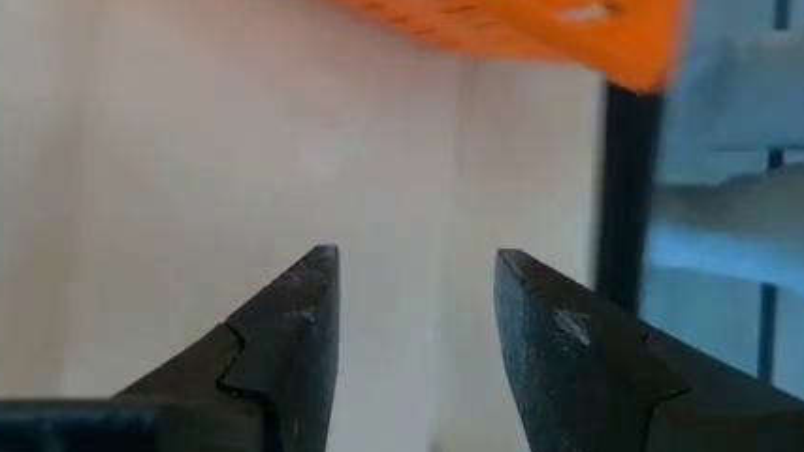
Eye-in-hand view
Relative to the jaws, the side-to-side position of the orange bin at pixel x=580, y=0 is 3.8 centimetres right.
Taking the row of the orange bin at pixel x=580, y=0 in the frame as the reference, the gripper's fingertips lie below it.
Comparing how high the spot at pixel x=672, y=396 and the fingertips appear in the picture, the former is lower.
